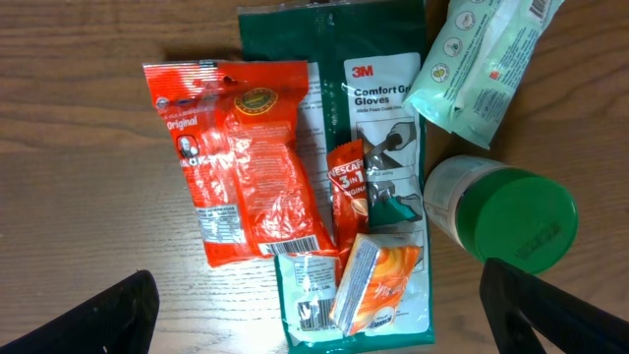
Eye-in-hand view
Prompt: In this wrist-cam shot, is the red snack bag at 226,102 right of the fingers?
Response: No

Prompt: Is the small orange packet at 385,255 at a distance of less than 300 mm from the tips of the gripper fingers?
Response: Yes

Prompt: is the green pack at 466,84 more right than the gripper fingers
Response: Yes

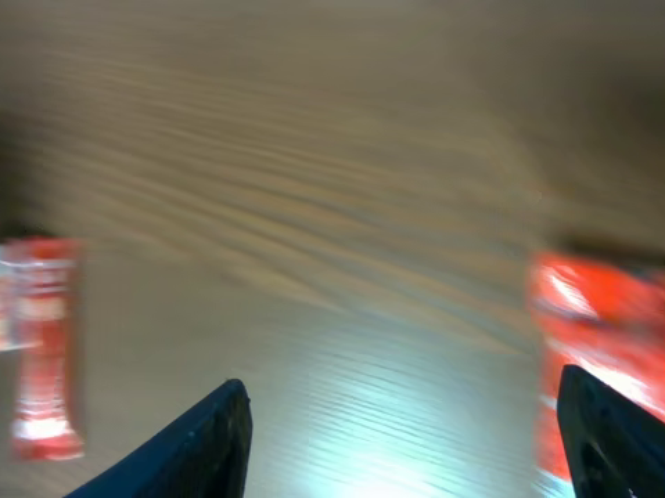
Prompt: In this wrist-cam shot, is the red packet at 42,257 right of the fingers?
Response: No

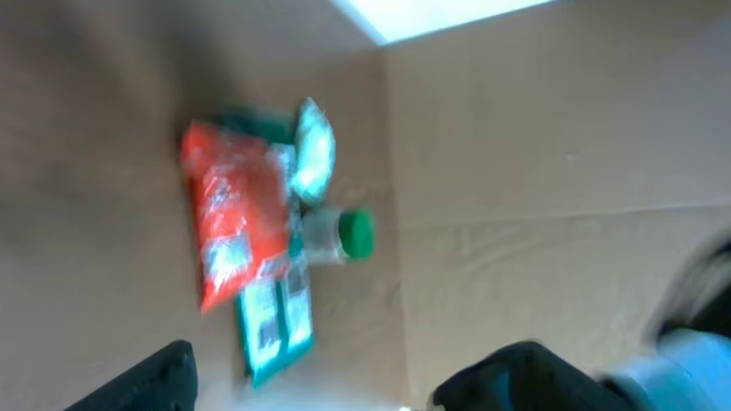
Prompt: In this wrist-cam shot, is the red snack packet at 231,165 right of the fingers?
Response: No

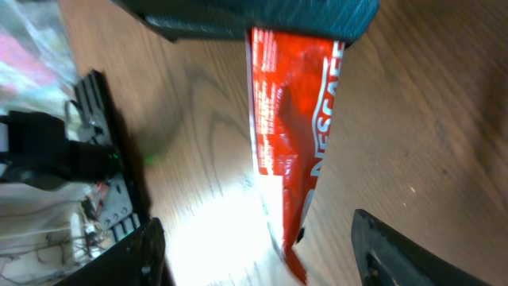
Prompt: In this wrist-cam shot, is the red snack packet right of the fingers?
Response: Yes

